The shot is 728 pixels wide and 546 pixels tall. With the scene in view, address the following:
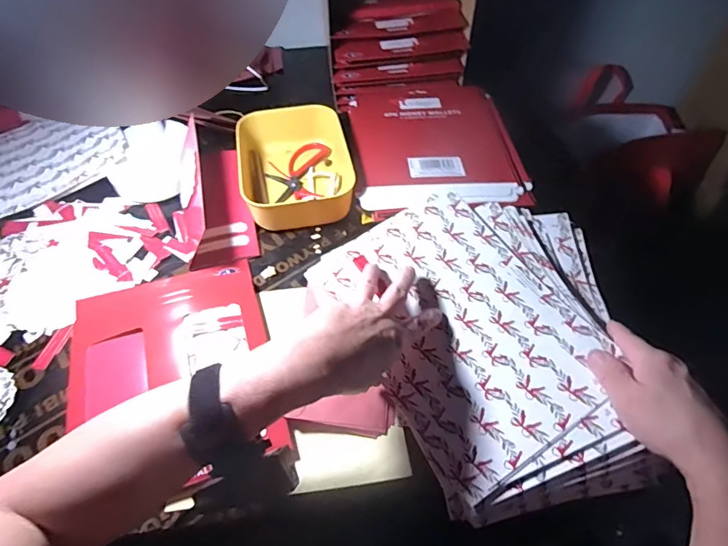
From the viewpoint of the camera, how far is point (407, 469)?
38.4 centimetres

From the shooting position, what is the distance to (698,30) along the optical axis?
0.91m

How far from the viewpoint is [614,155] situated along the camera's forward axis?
994mm

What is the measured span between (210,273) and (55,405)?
0.20 metres

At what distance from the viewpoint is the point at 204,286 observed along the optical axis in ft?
1.60

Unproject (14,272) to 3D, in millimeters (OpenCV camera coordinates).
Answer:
(-394, 0, 486)

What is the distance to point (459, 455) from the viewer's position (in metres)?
0.37

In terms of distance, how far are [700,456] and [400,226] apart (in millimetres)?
311

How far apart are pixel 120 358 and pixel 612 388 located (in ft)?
1.45

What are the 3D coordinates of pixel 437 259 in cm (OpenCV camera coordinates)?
(7.7, -1.4, 46.7)

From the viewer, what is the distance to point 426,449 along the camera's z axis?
0.38 meters

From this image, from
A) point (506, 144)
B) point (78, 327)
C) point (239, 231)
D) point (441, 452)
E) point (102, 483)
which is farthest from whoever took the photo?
point (506, 144)

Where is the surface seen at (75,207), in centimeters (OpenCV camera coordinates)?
(-37.5, -8.5, 56.3)

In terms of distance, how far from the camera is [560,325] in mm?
420

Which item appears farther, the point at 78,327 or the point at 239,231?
the point at 239,231

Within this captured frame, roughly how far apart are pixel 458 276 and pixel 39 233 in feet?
1.66

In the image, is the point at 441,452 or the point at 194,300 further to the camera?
the point at 194,300

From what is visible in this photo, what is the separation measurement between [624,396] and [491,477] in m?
0.12

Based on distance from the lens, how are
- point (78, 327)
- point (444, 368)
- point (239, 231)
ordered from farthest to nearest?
point (239, 231)
point (78, 327)
point (444, 368)

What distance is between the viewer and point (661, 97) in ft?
3.28

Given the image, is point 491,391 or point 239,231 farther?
point 239,231

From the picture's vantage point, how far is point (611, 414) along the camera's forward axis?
0.36 meters

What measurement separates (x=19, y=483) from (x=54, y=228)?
15.08 inches
